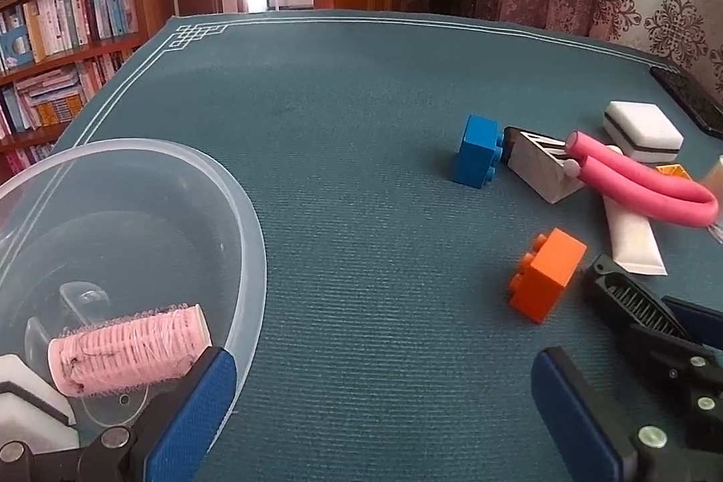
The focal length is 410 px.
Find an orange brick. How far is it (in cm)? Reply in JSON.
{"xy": [544, 269], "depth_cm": 16.6}
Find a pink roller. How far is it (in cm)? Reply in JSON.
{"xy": [641, 188], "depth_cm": 20.4}
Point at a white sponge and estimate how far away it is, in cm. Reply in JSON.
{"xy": [641, 128], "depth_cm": 26.2}
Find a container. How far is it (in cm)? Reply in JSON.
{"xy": [121, 227], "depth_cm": 20.1}
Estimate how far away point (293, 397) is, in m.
0.153
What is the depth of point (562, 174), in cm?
22.1
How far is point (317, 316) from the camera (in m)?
0.180
